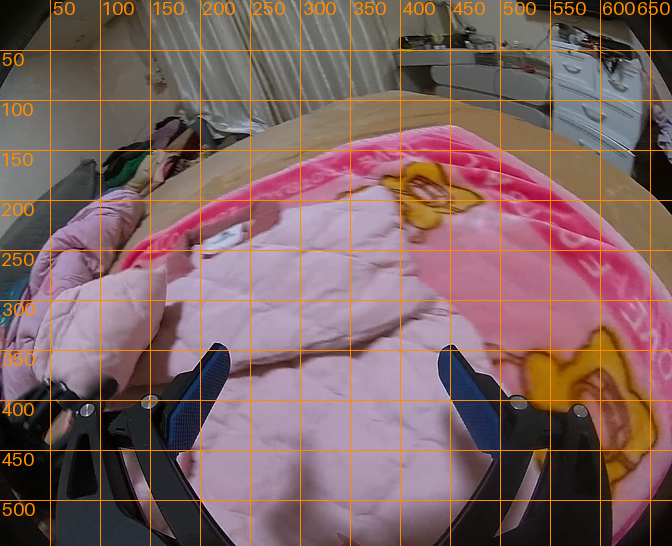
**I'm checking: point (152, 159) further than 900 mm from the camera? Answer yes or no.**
Yes.

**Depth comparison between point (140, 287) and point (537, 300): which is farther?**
point (140, 287)

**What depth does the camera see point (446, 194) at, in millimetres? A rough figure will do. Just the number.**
353

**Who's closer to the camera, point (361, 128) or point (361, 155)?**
point (361, 155)

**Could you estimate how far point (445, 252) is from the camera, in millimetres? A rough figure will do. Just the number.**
277

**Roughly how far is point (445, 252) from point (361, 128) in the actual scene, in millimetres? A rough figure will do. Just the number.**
644

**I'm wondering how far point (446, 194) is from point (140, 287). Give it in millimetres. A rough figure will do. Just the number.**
432

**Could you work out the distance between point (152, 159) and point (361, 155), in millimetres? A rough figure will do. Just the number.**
1741

